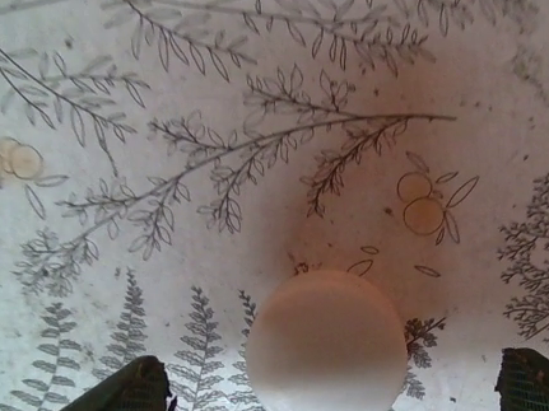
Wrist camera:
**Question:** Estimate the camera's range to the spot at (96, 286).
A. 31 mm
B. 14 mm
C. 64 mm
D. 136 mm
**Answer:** D

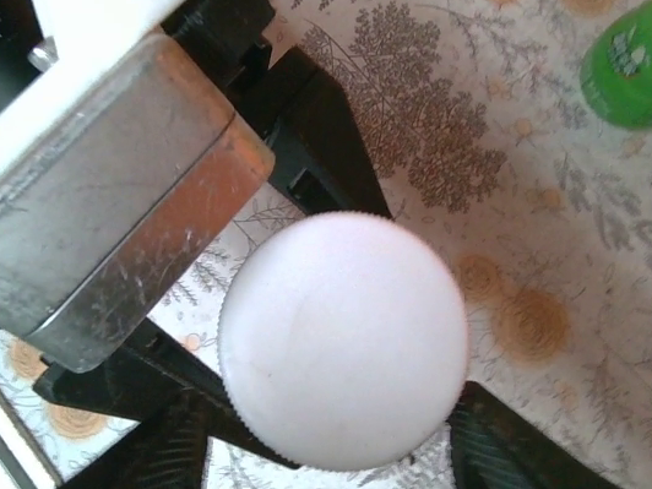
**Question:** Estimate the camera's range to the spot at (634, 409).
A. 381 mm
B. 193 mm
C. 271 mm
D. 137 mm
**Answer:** C

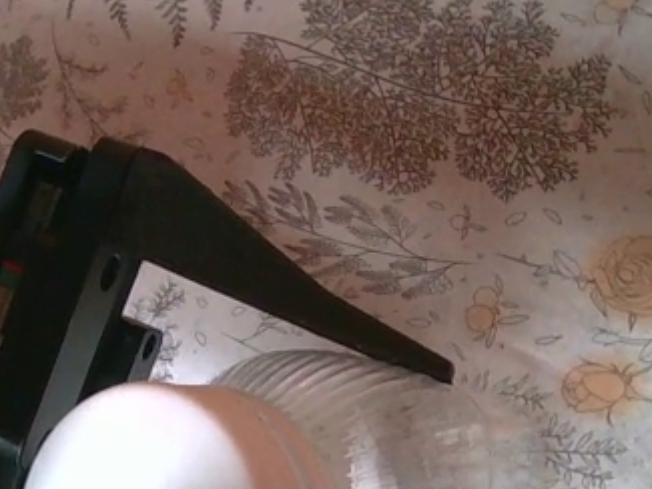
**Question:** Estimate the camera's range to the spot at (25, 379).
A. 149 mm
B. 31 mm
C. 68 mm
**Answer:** A

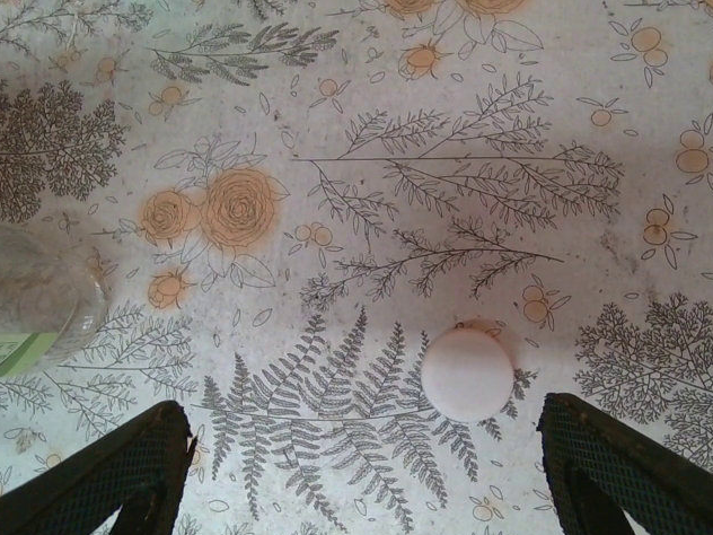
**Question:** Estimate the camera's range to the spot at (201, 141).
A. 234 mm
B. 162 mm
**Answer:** A

